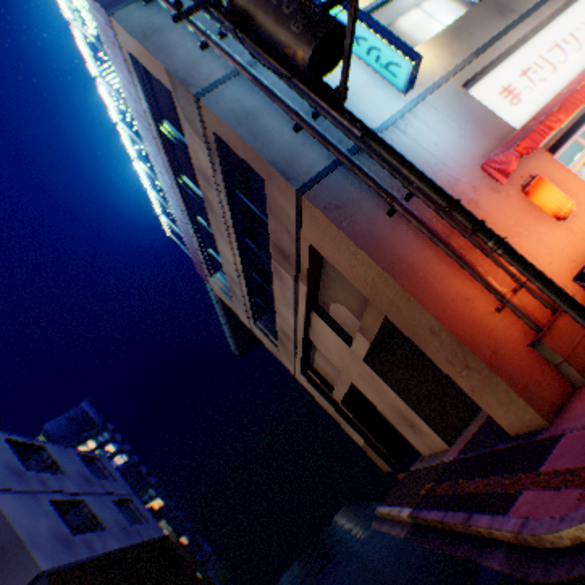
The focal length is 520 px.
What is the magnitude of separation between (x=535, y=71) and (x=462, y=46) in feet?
5.91

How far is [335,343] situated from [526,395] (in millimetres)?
8273

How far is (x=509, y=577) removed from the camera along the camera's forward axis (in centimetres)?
595

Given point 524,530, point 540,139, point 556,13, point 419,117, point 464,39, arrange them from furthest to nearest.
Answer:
point 556,13, point 464,39, point 419,117, point 540,139, point 524,530

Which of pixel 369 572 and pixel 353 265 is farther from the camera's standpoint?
pixel 369 572

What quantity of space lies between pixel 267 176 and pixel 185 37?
365 cm

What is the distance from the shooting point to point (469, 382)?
30.6 feet

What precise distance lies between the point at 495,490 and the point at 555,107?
731cm

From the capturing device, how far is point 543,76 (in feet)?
35.5

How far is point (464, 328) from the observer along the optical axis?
8.55 meters

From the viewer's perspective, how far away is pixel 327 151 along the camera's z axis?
9798 millimetres

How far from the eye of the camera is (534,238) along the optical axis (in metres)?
9.14

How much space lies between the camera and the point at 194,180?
57.1 ft

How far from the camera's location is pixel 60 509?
23.1 m

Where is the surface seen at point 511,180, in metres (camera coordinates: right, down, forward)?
(4.31, -2.22, 9.58)

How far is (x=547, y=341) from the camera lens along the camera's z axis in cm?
802

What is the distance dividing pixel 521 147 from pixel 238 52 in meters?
6.15

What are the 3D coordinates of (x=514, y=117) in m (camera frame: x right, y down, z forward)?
(4.82, -3.81, 10.40)

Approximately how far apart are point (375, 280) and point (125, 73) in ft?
28.3

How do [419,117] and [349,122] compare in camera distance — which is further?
[419,117]

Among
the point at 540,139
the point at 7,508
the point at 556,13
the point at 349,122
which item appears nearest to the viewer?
the point at 349,122

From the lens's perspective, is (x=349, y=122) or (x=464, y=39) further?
(x=464, y=39)

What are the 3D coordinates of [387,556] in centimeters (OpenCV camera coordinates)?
(213, 569, 1183)
